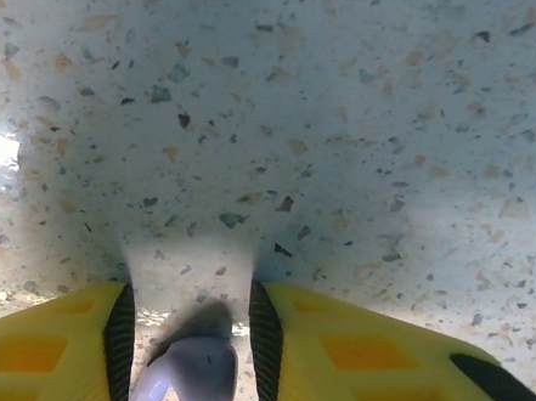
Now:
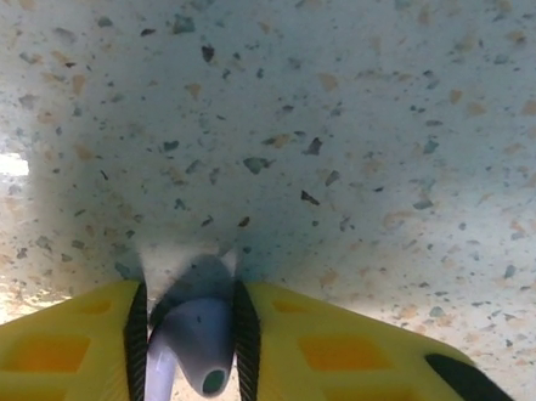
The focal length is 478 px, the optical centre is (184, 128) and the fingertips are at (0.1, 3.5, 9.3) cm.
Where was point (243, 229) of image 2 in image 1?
[220, 277]
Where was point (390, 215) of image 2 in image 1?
[360, 267]
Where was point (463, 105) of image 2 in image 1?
[427, 168]
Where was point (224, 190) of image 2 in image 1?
[201, 242]
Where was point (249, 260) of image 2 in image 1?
[226, 305]
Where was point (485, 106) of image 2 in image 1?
[448, 169]
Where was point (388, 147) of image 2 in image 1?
[356, 205]
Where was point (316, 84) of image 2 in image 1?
[287, 148]
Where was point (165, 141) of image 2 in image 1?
[145, 198]
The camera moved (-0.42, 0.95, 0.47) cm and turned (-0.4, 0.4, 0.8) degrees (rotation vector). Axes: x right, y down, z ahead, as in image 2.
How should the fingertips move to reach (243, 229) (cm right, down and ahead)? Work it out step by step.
Match in image 1: (220, 277)
Lens distortion: small
Without the rotation = (220, 277) rotated by (0.4, -0.4, -0.8) degrees = (219, 273)
Shift in y = 273 − 229 = 44 px
Pixels from centre = 273 − 128 = 145 px
Depth = (focal length × move down − pixels from centre × move ahead) / shift = (478 × 0.95 − 145 × 0.47) / 44 = (454.1 − 68.15) / 44 = 385.95 / 44 = 8.8 cm
Right of the camera = (x − centre x) × depth / focal length = (243 − 184) × 8.8 / 478 = 1.1 cm
Down from the camera = (y − centre y) × depth / focal length = (229 − 128) × 8.8 / 478 = 1.9 cm
From the fingertips = (right, down, depth) − fingertips = (1.1, 1.9, 8.8) − (0.1, 3.5, 9.3) = (1.0, -1.6, -0.5) cm
Would closing now pinch that exact spot? maybe
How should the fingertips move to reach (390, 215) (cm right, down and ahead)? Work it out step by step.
Match in image 1: (360, 267)
Lens distortion: small
Without the rotation = (360, 267) rotated by (0.4, -0.4, -0.8) degrees = (358, 261)
Shift in y = 261 − 215 = 46 px
Pixels from centre = 261 − 128 = 133 px
Depth = (focal length × move down − pixels from centre × move ahead) / shift = (478 × 0.95 − 133 × 0.47) / 46 = (454.1 − 62.51) / 46 = 391.59 / 46 = 8.5 cm
Right of the camera = (x − centre x) × depth / focal length = (390 − 184) × 8.5 / 478 = 3.7 cm
Down from the camera = (y − centre y) × depth / focal length = (215 − 128) × 8.5 / 478 = 1.5 cm
From the fingertips = (right, down, depth) − fingertips = (3.7, 1.5, 8.5) − (0.1, 3.5, 9.3) = (3.6, -2.0, -0.8) cm
Would closing now pinch that exact spot? no
